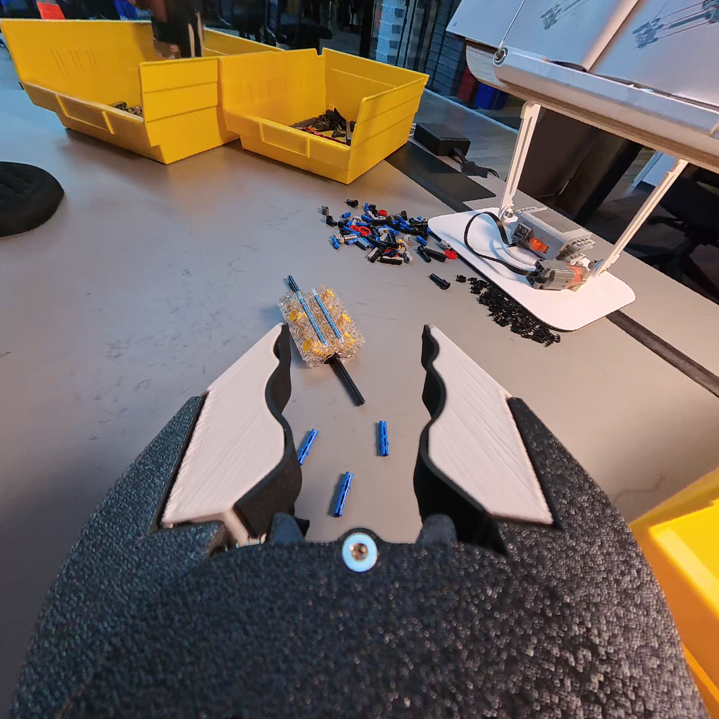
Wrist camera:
how far between the table at x=155, y=291 and the surface at x=685, y=143
Use a full sentence.
Answer:
Measured point to point, the table at x=155, y=291 and the surface at x=685, y=143 are 40.8 cm apart.
Check whether the distance from the camera to the black axle at x=348, y=381 is below 50 cm. Write 1 for yes and 0 for no.
Answer:
1
What distance separates the table at x=155, y=291 from the camera? Use a full sentence.
Answer:
Measured from the camera, the table at x=155, y=291 is 25.9 cm away.
